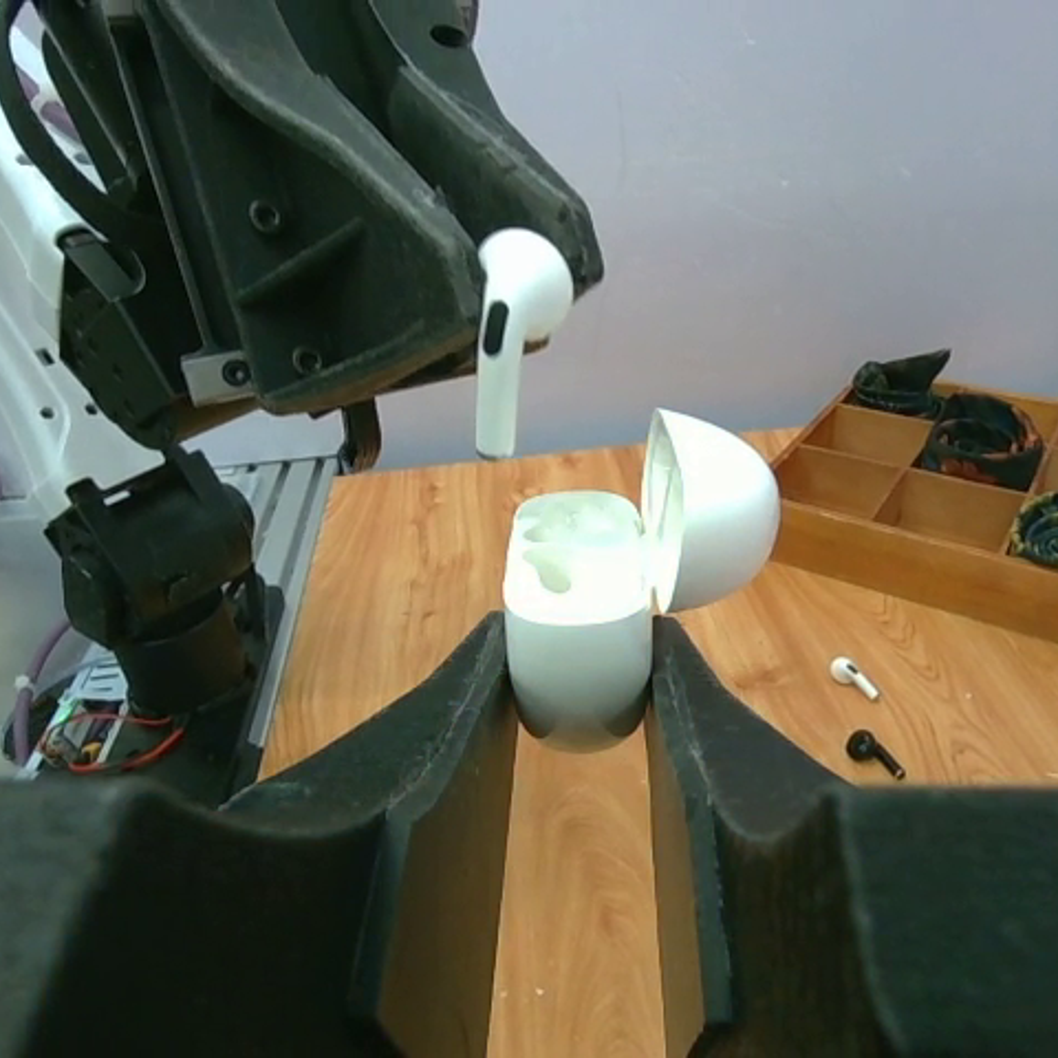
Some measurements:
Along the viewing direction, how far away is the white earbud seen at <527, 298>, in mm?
120 mm
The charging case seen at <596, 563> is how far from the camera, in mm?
118 mm
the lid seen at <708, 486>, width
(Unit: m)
0.021 m
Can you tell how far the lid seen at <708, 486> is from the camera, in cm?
11.4 cm
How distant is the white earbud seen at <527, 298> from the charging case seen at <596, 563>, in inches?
1.5 in
